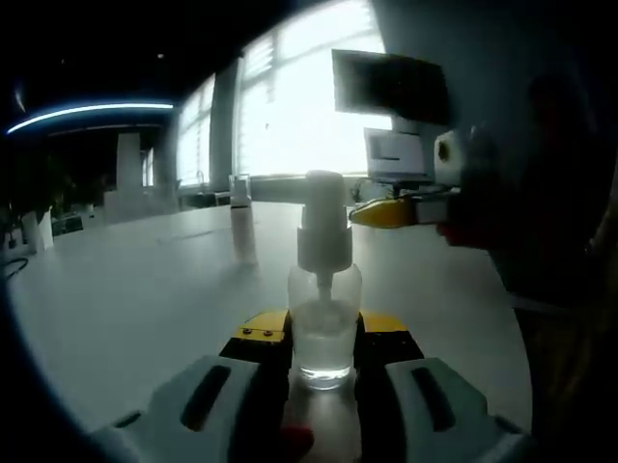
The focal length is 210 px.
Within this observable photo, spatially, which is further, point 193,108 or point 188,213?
point 193,108

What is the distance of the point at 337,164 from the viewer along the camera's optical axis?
1.408 meters

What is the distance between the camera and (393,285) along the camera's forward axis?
19.8 centimetres

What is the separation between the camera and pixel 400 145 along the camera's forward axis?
88.9 centimetres

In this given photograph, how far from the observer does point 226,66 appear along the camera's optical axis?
209.0cm

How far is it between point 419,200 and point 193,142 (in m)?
3.667

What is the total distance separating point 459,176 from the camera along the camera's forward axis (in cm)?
17.4

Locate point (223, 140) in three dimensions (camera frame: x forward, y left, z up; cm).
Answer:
(224.3, 113.1, 105.7)

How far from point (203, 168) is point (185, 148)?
0.955 metres

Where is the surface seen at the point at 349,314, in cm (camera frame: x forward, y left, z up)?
(8.1, -1.5, -3.9)

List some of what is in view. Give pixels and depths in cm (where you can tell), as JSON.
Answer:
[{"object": "dark monitor", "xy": [390, 85], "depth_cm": 75.3}, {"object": "white table", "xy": [126, 309]}]

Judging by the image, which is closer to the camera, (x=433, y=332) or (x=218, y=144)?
(x=433, y=332)

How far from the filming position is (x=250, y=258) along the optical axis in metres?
0.261

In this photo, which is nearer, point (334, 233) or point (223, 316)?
point (334, 233)

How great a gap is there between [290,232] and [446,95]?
1.033 m

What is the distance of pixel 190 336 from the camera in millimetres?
120

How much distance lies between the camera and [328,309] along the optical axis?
7.8 cm

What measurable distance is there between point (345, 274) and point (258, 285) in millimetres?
161
